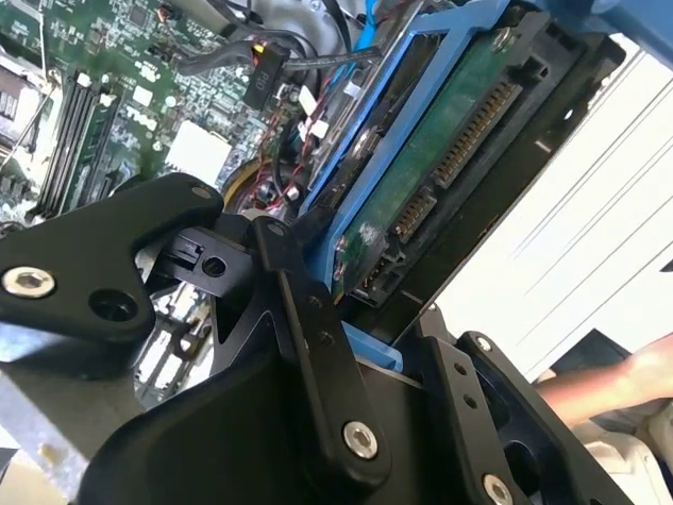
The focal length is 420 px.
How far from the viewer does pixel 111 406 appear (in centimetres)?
6.4

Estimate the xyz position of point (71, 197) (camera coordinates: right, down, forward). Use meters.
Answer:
(-0.256, -0.053, 0.401)

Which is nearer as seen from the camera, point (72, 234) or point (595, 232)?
point (72, 234)

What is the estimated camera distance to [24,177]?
1.292 ft

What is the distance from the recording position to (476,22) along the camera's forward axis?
0.111 m

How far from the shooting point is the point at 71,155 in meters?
0.383

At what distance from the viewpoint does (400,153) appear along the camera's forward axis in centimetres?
12.4

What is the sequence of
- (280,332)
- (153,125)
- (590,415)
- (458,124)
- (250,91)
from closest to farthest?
(280,332), (458,124), (250,91), (153,125), (590,415)

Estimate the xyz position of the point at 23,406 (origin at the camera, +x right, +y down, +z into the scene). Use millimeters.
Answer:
(-45, 22, 59)

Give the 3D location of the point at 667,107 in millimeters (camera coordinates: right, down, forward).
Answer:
(272, -119, 344)

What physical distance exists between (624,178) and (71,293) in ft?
1.439

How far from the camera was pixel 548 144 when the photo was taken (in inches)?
3.90

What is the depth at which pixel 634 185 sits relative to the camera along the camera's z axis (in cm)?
37.9

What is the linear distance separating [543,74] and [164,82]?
1.117ft

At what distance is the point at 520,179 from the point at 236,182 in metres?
0.252

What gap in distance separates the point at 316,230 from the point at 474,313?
1.202ft

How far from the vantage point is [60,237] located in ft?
0.240

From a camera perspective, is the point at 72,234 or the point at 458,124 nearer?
the point at 72,234

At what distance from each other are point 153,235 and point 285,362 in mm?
39

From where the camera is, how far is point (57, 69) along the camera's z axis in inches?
13.76

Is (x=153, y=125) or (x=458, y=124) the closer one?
(x=458, y=124)

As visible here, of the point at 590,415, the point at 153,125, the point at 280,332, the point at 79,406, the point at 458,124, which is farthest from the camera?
the point at 590,415
